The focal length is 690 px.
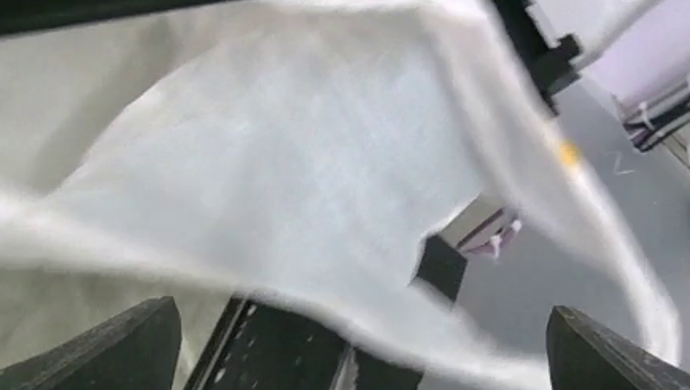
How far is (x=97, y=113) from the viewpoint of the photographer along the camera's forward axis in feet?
1.220

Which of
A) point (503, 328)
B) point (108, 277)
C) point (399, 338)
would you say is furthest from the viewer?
point (503, 328)

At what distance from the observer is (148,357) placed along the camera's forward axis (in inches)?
5.20

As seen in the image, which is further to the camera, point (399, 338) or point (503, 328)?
point (503, 328)

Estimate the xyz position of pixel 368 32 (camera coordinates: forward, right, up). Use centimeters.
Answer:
(27.8, 1.0, 6.4)

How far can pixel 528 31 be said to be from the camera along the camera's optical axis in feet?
1.215

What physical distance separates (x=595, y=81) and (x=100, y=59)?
52.4 cm

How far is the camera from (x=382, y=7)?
27.6cm

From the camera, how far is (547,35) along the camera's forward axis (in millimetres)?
366

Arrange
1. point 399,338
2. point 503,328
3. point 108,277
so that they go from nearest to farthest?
point 399,338, point 108,277, point 503,328

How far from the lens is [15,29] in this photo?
0.081 meters

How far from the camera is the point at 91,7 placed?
0.082m

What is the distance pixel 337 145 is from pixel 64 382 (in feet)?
0.633

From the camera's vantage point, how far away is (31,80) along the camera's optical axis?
36.0 cm

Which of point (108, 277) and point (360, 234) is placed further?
point (108, 277)

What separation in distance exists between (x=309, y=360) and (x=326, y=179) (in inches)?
5.26

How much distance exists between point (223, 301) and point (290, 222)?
0.360 ft

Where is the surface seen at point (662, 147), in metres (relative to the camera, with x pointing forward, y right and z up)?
(0.752, 0.357, 0.054)

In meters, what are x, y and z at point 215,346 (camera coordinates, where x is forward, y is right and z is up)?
(0.347, -0.065, -0.077)

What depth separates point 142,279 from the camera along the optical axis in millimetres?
344

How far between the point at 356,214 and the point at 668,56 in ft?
1.779

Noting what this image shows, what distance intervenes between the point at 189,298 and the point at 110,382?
0.244 m
